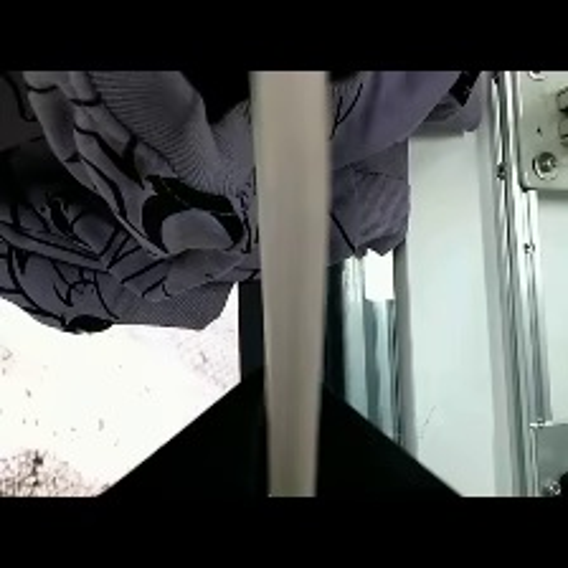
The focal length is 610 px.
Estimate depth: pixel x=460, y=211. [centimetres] Estimated at 40.7 cm.
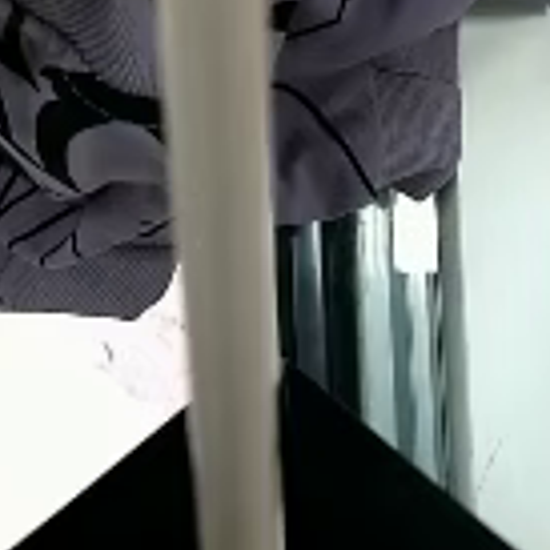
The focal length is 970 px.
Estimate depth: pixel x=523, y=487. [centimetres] Estimated at 40.2 cm.
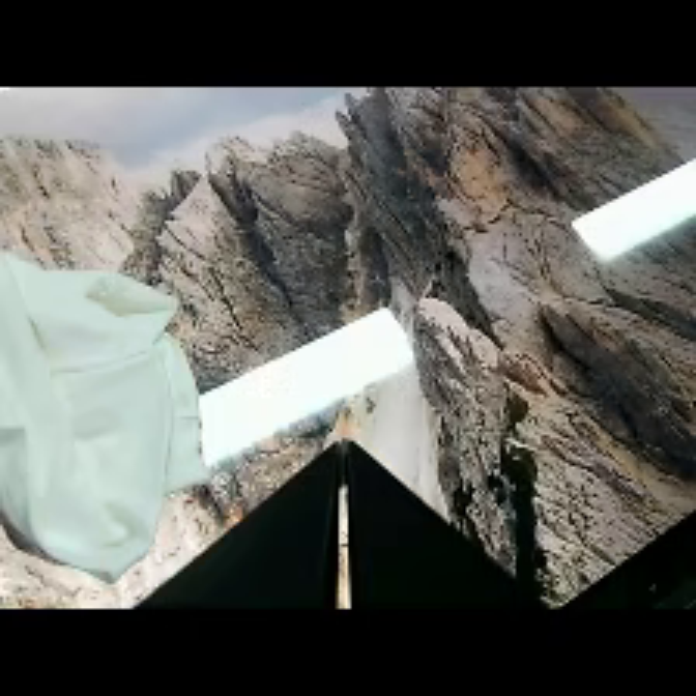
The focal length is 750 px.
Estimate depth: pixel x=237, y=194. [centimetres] Estimated at 71.8 cm.
